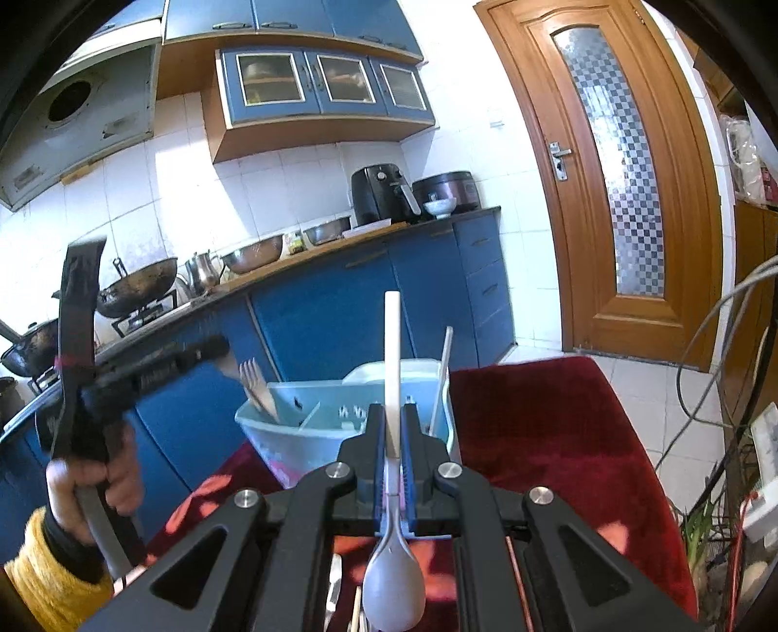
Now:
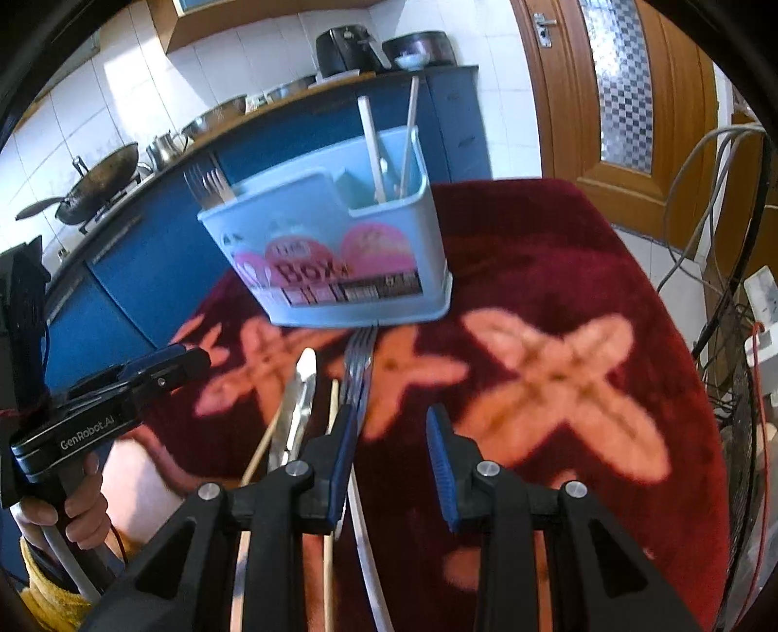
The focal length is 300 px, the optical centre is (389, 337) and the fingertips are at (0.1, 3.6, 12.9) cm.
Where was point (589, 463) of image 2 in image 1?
out of view
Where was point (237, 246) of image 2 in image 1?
[273, 454]
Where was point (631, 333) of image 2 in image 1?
[626, 538]
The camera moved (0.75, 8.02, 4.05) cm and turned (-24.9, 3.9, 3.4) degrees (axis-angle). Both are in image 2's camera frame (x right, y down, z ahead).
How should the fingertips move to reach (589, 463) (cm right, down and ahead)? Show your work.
Same point in image 1: out of view, so can't triangulate
Estimated depth: about 12.6 cm
Right of the camera: about 10.9 cm
Down from the camera: about 6.8 cm
Offset = (right, down, depth) - fingertips = (10.9, 6.8, 12.6) - (0.1, 3.6, 12.9) = (10.8, 3.2, -0.3) cm
Would closing now pinch that exact spot? no
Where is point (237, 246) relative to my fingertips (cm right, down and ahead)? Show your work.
Same point in image 1: (273, 454)
Lens distortion: too large to triangulate
Estimated depth: about 22.0 cm
Right of the camera: about -12.9 cm
Down from the camera: about -7.7 cm
Offset = (right, down, depth) - fingertips = (-12.9, -7.7, 22.0) - (0.1, 3.6, 12.9) = (-13.0, -11.3, 9.1) cm
Would closing now pinch that exact spot? no
